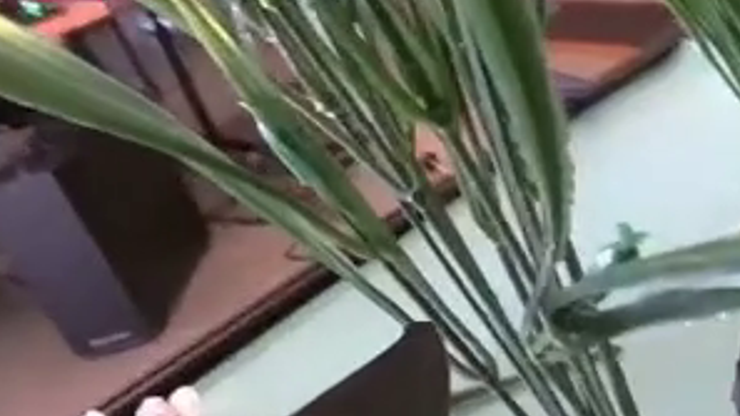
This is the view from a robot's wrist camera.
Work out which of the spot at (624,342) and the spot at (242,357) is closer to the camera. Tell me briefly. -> The spot at (624,342) is nearer the lens.
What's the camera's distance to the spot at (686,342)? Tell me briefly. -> About 0.38 meters from the camera.
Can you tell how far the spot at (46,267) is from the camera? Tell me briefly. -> Roughly 2.56 meters.
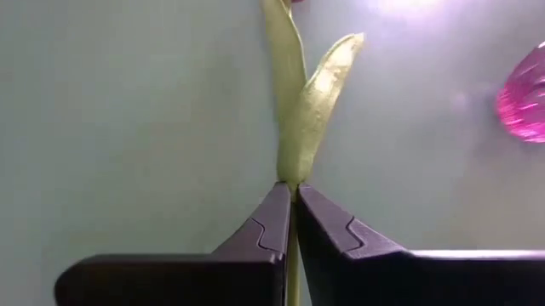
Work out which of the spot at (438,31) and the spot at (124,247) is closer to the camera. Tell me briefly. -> The spot at (124,247) is nearer the lens.
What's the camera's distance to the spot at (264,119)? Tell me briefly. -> About 0.14 meters from the camera.
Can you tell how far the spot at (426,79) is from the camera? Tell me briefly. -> Roughly 0.17 meters.
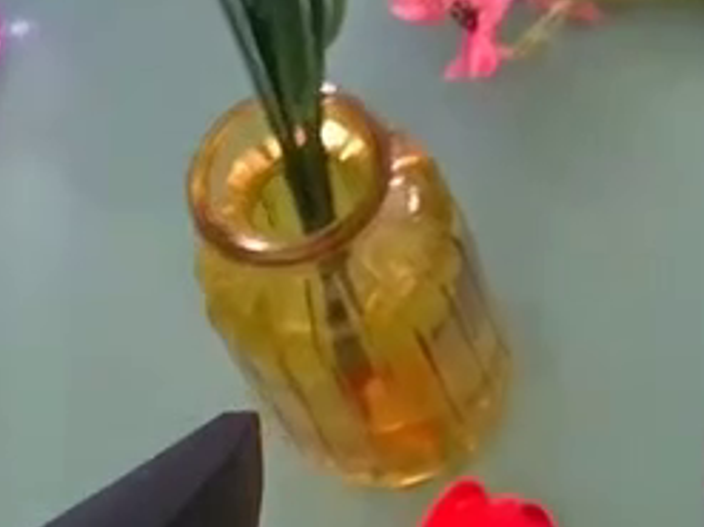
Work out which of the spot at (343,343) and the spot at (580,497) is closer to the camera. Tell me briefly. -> The spot at (343,343) is nearer the lens.
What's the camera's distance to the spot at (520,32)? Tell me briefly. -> About 0.30 meters from the camera.
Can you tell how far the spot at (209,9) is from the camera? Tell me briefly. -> Roughly 0.33 meters.
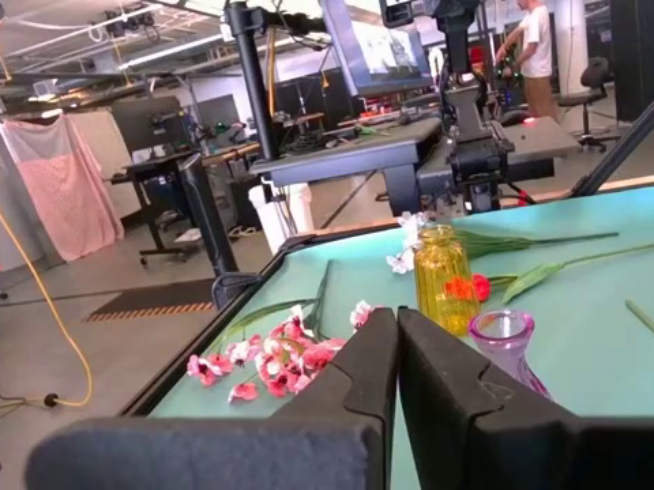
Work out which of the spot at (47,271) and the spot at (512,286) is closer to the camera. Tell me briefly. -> The spot at (512,286) is nearer the lens.
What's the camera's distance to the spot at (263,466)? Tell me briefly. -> About 0.04 meters from the camera.
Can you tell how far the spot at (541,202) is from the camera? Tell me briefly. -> Roughly 0.70 meters.
